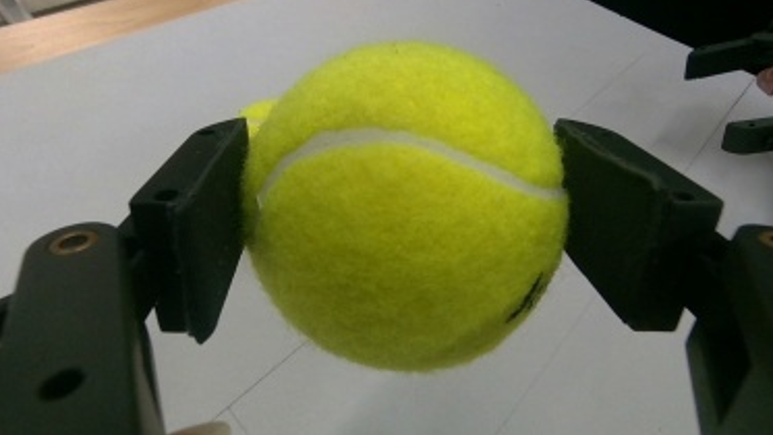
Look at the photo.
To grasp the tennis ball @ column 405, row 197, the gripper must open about 66 mm.
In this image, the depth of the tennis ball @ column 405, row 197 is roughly 78 mm.
